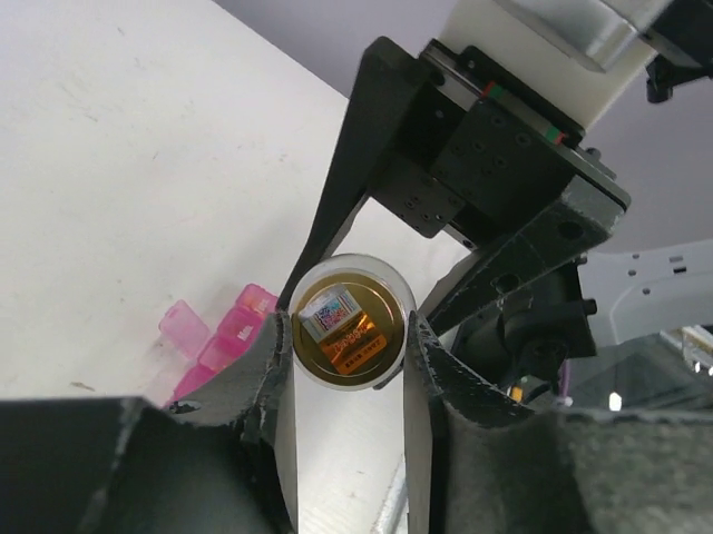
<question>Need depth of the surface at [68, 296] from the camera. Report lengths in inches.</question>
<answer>Its depth is about 12.7 in.</answer>
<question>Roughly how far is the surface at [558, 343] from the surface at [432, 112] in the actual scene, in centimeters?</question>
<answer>approx 24.7 cm</answer>
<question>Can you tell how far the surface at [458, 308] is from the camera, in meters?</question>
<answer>0.177 m or so.</answer>
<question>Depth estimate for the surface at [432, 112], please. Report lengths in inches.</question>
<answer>That's 6.6 in.</answer>
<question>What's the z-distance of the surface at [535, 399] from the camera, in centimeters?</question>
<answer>Maybe 44.8 cm.</answer>
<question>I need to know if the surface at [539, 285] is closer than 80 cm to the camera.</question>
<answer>yes</answer>
